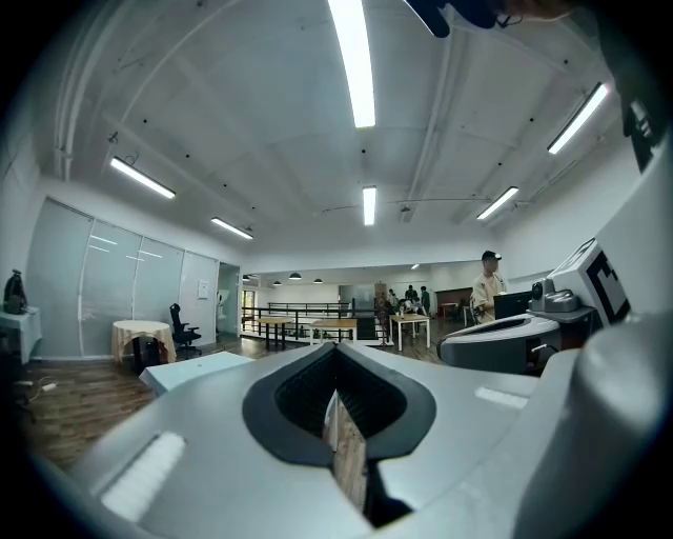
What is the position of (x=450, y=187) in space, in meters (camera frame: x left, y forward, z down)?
(-2.457, 2.726, -1.676)

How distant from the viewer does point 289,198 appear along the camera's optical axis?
3440mm

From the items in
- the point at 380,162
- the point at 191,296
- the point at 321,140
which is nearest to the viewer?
the point at 321,140

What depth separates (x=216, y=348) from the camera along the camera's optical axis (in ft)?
10.05

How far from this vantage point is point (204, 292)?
346.4 cm

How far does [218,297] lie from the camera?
175.51 inches

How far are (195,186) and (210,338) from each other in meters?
3.82

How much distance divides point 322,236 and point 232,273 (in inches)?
126.24

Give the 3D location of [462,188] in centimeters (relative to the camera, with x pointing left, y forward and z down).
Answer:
(-274.8, 267.9, -168.1)

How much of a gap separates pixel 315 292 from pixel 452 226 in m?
4.97

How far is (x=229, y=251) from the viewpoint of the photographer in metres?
4.42

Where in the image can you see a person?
(488,283)

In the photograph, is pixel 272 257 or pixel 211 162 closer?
pixel 211 162

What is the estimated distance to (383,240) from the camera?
424.3 centimetres

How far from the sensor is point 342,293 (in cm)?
546.9

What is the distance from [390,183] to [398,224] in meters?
1.49

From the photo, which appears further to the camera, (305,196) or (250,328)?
(250,328)

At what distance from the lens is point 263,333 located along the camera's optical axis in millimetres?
4883
